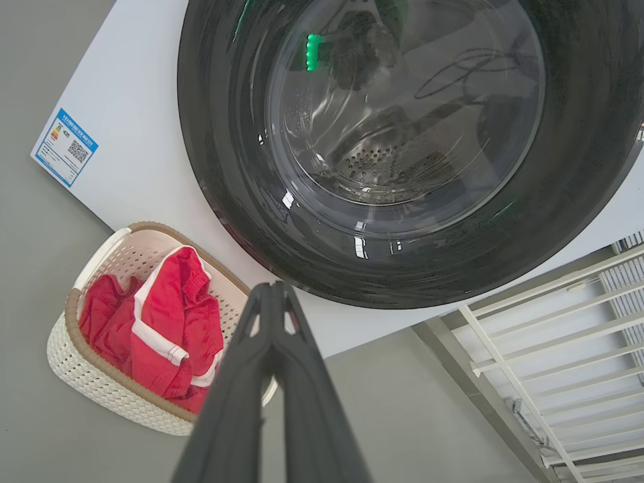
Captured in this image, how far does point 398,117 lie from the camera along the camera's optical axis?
427 mm

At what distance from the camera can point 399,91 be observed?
41.3 centimetres

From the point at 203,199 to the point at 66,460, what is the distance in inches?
14.76

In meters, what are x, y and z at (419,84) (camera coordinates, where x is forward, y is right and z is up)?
(0.405, 0.114, 0.185)

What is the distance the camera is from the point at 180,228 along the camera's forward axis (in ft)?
1.679

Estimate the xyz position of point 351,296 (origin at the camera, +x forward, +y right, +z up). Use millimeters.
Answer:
(491, 44, -83)

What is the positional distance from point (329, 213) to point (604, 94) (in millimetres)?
322

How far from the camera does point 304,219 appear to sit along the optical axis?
470 millimetres

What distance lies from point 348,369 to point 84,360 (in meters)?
0.781

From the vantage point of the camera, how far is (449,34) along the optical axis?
37.1 centimetres

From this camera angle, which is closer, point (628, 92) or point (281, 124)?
point (628, 92)

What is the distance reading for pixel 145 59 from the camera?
40.0 centimetres

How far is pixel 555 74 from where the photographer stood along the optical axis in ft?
1.177

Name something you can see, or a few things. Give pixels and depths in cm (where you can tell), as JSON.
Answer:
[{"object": "door", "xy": [423, 147], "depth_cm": 44.0}, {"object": "white slatted rack", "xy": [591, 335], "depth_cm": 142.9}, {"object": "basket", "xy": [88, 369]}]

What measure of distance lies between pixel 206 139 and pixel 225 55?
0.328 feet

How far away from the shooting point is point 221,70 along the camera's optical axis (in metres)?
0.373
